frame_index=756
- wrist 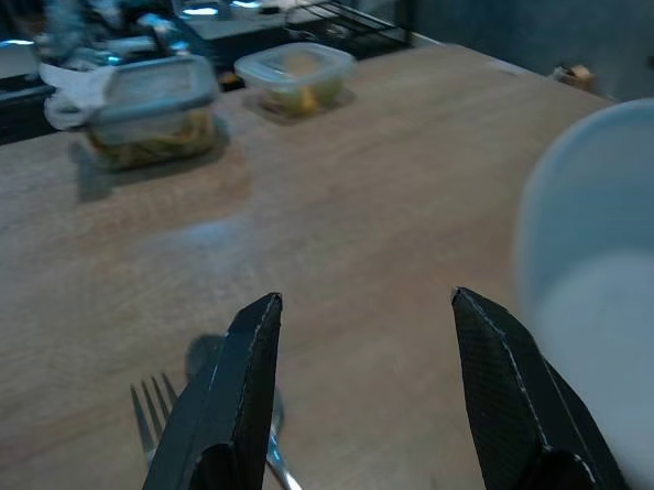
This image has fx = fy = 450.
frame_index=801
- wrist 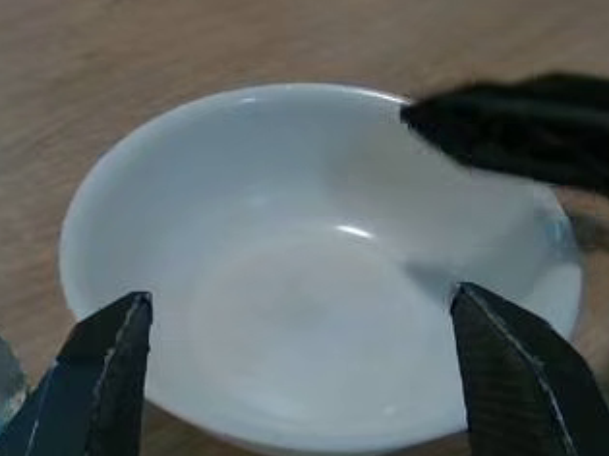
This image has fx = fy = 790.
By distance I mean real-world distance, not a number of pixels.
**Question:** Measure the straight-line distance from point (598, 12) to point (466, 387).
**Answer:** 387 millimetres

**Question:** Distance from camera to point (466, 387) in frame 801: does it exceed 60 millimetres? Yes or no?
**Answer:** Yes

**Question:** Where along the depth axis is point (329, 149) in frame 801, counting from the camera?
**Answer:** 294 millimetres

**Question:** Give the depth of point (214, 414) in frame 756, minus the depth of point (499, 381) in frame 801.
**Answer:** -25 millimetres

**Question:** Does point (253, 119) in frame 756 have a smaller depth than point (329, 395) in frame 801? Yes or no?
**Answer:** No

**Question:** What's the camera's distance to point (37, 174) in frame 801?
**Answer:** 317 millimetres

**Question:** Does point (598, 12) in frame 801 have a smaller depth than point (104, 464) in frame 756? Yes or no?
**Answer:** No

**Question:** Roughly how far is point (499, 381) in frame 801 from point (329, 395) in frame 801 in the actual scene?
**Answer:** 152 millimetres

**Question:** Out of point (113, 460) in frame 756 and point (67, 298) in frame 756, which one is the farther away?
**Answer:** Point (67, 298) in frame 756

